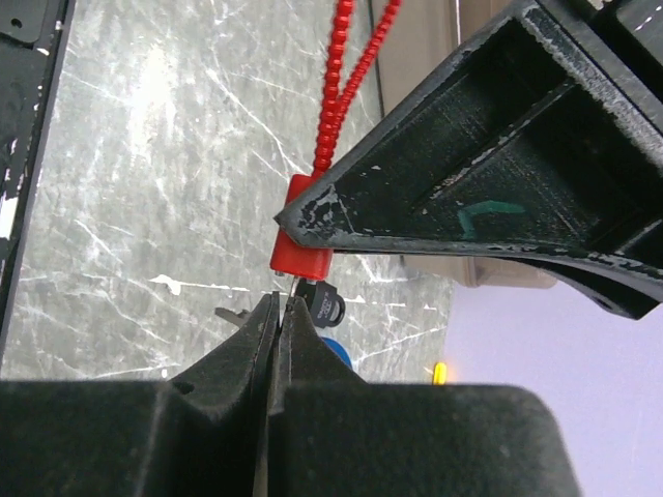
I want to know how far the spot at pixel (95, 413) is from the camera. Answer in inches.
Close to 1.2 in.
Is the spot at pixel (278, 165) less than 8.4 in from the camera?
No.
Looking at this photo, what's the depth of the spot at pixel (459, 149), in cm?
The camera is 12.4 cm from the spot at pixel (459, 149).
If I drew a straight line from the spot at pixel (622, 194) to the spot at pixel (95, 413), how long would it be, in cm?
Roughly 12.8 cm in a straight line.
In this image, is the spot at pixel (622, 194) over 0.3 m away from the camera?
No.
